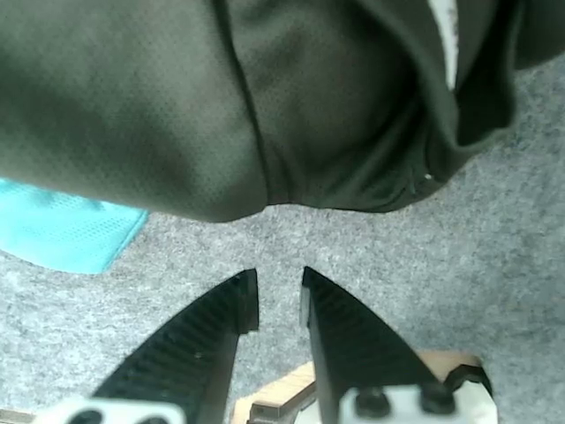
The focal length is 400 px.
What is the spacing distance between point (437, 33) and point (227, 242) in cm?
11.8

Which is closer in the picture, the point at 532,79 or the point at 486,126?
the point at 486,126

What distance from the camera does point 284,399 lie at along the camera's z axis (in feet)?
0.69

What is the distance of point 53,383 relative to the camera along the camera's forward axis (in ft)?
0.66

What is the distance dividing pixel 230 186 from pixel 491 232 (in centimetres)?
12.5

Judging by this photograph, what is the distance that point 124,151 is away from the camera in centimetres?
8.4

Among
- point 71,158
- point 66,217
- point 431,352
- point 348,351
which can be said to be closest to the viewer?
point 71,158

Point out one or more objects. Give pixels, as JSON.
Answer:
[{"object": "crumpled dark olive mesh shirt", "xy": [132, 106]}, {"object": "turquoise mesh cloth", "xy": [62, 233]}]

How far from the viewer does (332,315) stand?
0.12 m

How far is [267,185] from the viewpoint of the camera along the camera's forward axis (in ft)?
0.36

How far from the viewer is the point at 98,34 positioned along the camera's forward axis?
7.6 cm

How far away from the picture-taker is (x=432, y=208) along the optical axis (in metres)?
0.17

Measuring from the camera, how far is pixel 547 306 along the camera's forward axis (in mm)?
190

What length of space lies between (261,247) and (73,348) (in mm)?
106

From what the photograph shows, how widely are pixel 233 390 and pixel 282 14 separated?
0.595 ft

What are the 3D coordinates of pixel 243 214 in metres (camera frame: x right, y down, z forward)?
(-0.010, 0.000, 0.110)

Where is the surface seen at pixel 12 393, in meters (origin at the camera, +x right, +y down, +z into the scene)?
(-0.136, 0.091, 0.202)

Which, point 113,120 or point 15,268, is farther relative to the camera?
point 15,268
